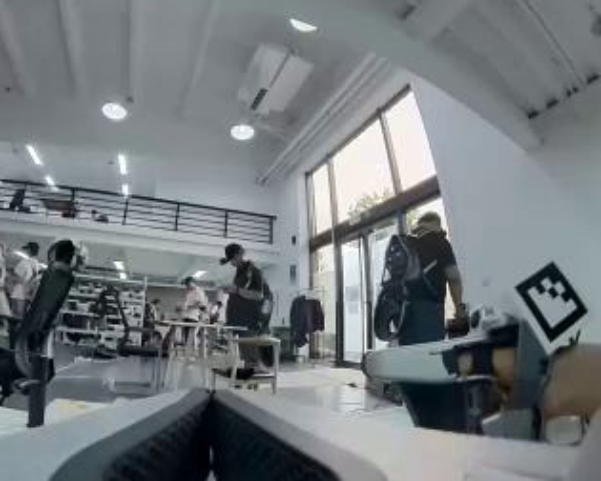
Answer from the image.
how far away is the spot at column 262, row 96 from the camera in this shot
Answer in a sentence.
The z-distance from the camera to the spot at column 262, row 96 is 5.08 m.
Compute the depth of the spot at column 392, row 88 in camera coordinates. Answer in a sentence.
The depth of the spot at column 392, row 88 is 5.07 m.
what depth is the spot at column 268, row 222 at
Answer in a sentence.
In camera coordinates, the spot at column 268, row 222 has a depth of 7.91 m.
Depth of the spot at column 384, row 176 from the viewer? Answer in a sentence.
The camera depth at the spot at column 384, row 176 is 5.26 m.
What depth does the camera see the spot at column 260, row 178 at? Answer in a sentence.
The distance between the lens and the spot at column 260, row 178 is 7.75 m.
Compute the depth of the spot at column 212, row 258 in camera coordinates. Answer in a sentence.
The spot at column 212, row 258 sits 7.14 m from the camera.
